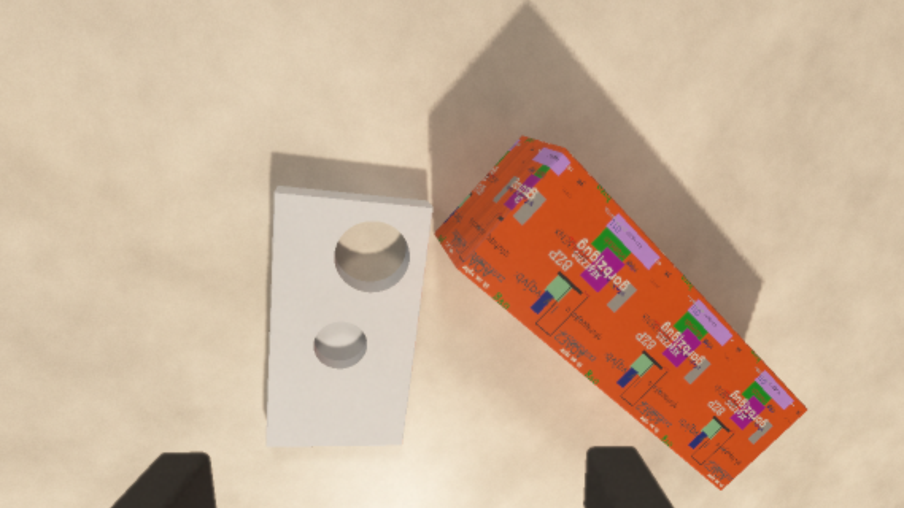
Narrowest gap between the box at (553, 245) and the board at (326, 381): 0.5 centimetres
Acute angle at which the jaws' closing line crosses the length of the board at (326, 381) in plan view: 82 deg
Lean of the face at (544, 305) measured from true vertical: 90 deg
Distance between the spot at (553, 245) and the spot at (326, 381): 14.6 centimetres
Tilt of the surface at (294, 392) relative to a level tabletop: 0 deg
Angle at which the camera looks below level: 69 deg
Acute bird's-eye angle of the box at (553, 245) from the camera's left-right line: 43 deg
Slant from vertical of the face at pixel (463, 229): 0 deg
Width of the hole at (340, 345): 2.9 centimetres
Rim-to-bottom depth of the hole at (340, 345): 0.9 centimetres
